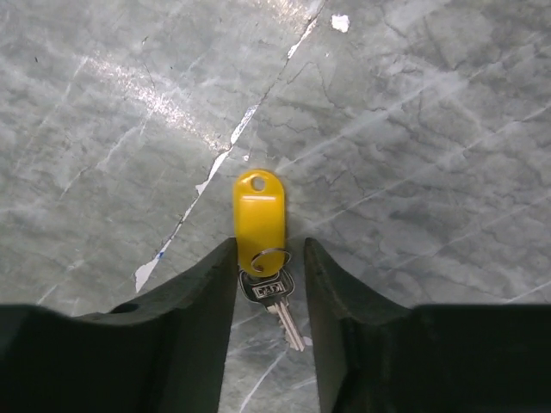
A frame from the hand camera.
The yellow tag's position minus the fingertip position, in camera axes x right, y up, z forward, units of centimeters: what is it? [-0.4, 2.3, -1.0]
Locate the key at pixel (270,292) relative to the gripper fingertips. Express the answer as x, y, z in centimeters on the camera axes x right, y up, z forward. [0.0, -2.2, 0.7]
